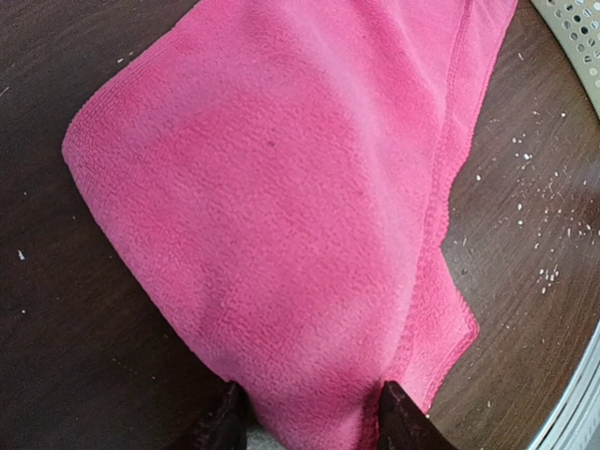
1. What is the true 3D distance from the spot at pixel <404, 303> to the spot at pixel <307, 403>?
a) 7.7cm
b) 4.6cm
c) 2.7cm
b)
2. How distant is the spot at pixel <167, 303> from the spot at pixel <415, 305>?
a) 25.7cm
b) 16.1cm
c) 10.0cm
c)
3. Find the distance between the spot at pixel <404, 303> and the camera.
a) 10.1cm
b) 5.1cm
a)
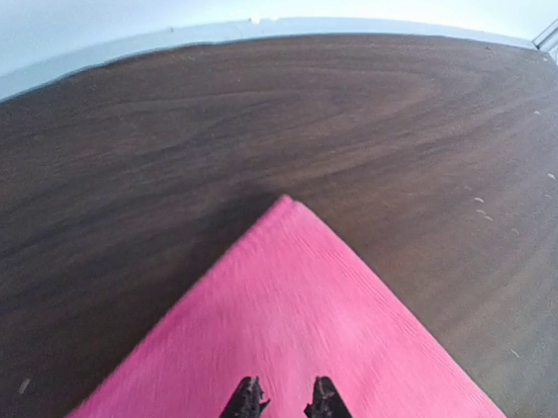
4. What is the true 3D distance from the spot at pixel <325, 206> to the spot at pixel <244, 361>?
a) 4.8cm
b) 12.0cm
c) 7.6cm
c)
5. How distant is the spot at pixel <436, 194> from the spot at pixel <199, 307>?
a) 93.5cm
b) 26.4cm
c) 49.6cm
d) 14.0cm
d)
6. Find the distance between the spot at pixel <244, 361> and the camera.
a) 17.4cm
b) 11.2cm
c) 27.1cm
b)
